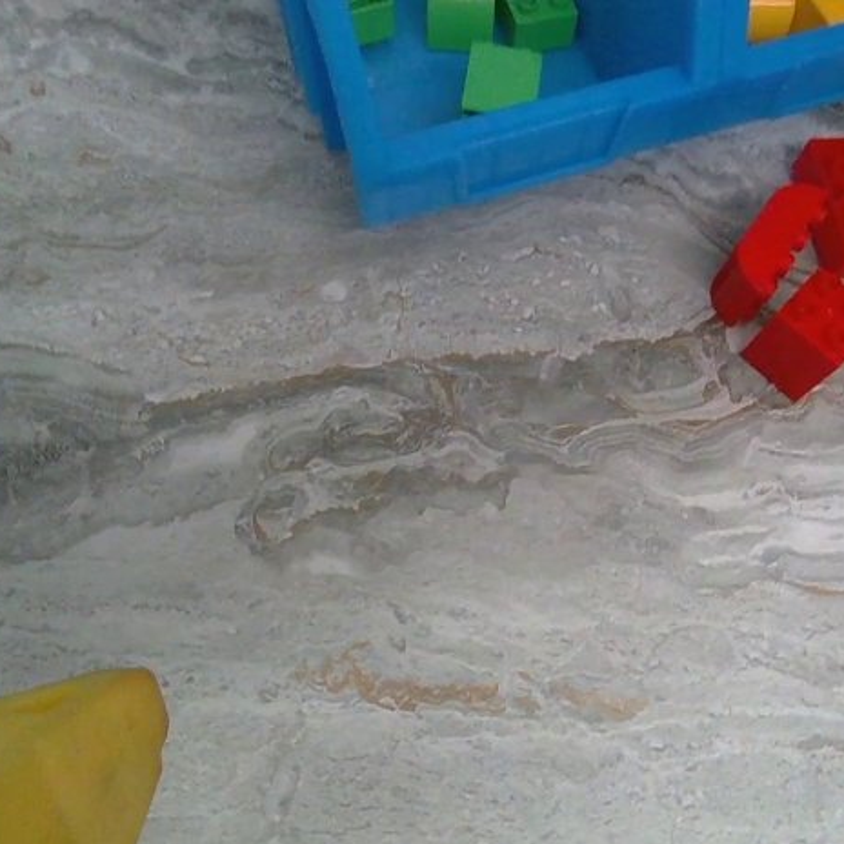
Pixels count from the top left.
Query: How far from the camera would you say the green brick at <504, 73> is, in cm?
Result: ~30.6 centimeters
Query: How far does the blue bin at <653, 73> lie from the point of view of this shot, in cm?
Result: ~28.5 centimeters
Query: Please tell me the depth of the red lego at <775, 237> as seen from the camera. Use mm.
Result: ~295 millimeters
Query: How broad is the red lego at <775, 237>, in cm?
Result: ~2.3 centimeters
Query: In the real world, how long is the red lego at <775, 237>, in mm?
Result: ~67 millimeters
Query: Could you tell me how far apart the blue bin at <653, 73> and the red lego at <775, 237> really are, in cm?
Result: ~8.3 centimeters
